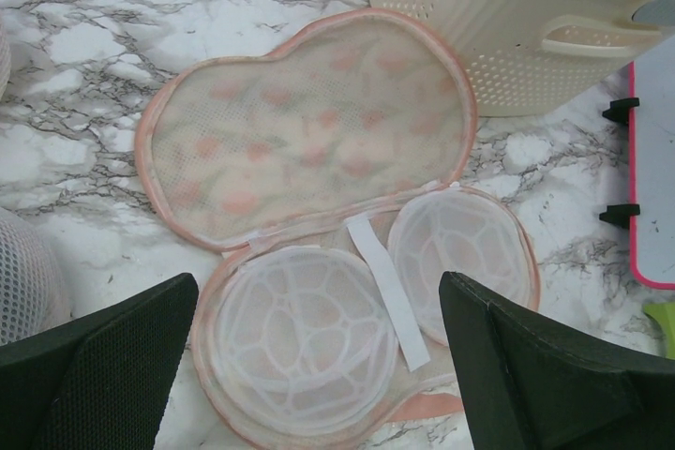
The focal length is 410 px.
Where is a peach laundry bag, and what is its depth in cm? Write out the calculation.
Position in the image: (305, 142)
Edge pixels: (274, 49), (401, 419)
Apparent size = √((401 − 274)² + (419 − 49)²) = 391 px
Real size ≈ 36.1 cm
Depth = focal length × real size ÷ apparent size = 410 × 36.1 ÷ 391 = 37.9 cm
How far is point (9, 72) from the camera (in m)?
0.325
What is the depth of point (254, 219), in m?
0.353
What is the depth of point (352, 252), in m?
0.350
